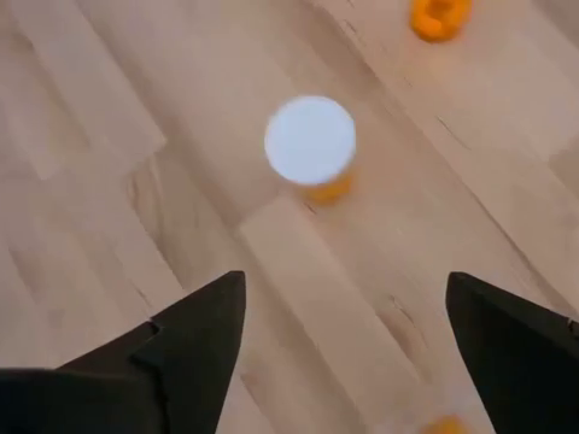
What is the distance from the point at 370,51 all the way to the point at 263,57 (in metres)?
0.074

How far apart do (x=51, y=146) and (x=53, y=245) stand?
7.2 cm

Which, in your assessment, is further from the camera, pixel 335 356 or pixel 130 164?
pixel 130 164

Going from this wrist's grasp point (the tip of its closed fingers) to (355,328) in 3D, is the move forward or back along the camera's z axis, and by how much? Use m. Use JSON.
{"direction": "forward", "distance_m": 0.123}

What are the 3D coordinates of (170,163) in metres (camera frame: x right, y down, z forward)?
(-0.080, -0.036, 0.270)

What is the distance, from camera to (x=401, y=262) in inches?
9.17

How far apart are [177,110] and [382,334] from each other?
0.659 feet

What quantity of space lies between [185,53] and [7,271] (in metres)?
0.194

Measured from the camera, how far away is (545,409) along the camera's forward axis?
0.218 ft

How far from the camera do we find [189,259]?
256 millimetres

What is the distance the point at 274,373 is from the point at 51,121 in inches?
9.37

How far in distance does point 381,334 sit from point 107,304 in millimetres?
176

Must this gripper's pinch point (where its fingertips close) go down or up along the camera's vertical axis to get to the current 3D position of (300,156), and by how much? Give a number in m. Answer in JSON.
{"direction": "up", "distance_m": 0.048}

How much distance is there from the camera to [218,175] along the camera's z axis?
263mm

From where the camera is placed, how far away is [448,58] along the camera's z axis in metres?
0.250

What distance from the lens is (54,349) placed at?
0.261 m

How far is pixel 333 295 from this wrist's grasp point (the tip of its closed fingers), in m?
0.132

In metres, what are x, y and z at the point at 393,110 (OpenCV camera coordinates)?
(0.068, -0.069, 0.250)

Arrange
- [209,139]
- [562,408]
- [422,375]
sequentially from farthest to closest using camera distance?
[209,139]
[422,375]
[562,408]

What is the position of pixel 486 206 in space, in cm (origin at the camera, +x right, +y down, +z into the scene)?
(12.0, -0.6, 23.0)

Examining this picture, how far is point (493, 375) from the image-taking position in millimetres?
82

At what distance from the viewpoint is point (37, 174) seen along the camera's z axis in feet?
0.937

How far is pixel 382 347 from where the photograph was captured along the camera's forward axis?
226mm

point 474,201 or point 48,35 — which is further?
point 48,35

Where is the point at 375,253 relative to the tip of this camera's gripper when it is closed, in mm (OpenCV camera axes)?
(36, 3, 128)

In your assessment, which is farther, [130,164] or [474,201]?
[130,164]

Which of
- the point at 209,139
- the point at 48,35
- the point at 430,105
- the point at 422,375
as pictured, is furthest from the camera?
the point at 48,35
